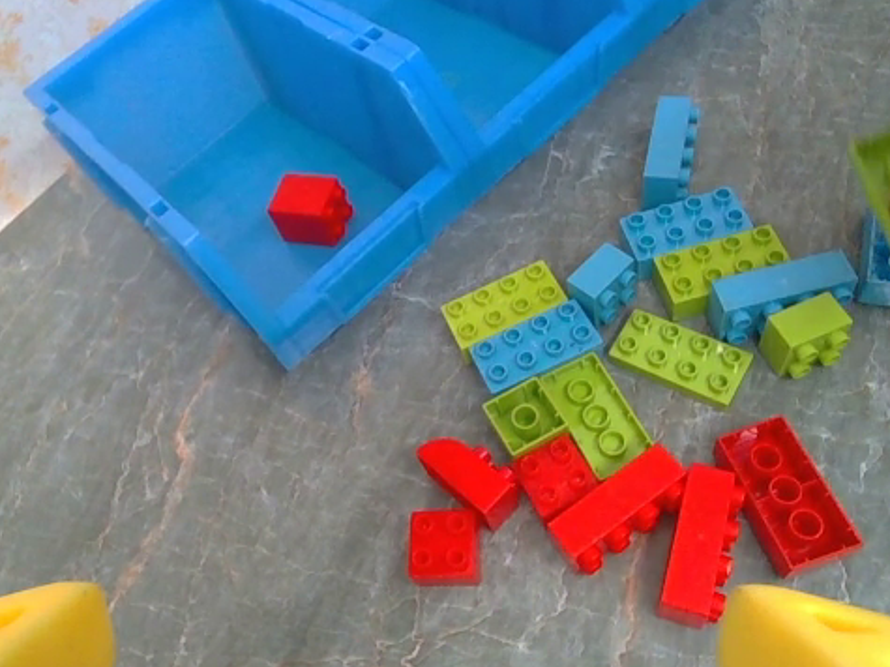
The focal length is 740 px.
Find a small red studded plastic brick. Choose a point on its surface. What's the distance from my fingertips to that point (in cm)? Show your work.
Where the fingertips would meet: at (412, 617), depth ≈ 9.4 cm
Small red studded plastic brick: at (484, 488), depth ≈ 34.2 cm
Forward = object depth - fingertip depth = 34.2 - 9.4 = 24.8 cm
Right of the fingertips ≈ 3.6 cm
Down from the fingertips ≈ 3.2 cm
Straight-line distance = sqrt(forward^2 + right^2 + down^2) = sqrt(24.8^2 + 3.6^2 + 3.2^2) = 25.3 cm
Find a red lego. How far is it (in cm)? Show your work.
Position in the image: (310, 210)
Opposite edges: (268, 209), (351, 209)
Size in pixels = 351 - 268 = 83 px
Physical size ≈ 5.3 cm
Depth = focal length * physical size / size in pixels = 740 * 5.3 / 83 = 47.3 cm
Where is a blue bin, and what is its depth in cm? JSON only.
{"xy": [394, 44], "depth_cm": 39.2}
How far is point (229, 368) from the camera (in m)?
0.452
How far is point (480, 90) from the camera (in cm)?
51.7
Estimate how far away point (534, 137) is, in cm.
44.5
